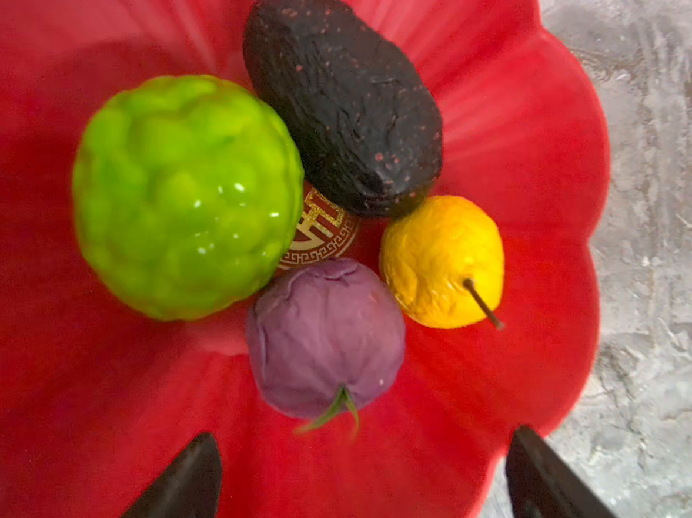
Closer to the TCP: the purple ball near [326, 336] or the yellow-orange fruit?
A: the purple ball
B: the yellow-orange fruit
-> A
How far to the left or right of where the gripper is pointing is the dark avocado?
-> 6mm to the left
How far is it, along the gripper's heading, from the fingertips to the bumpy green ball near [184, 195]?
-> 27mm
Operator question: how far should I jog the arm left/right and up/down to center on the bumpy green ball near [184, 195]?
A: 41mm to the left, 51mm up
B: 41mm to the left, 51mm down
C: 41mm to the right, 51mm down
D: 41mm to the right, 51mm up
-> A
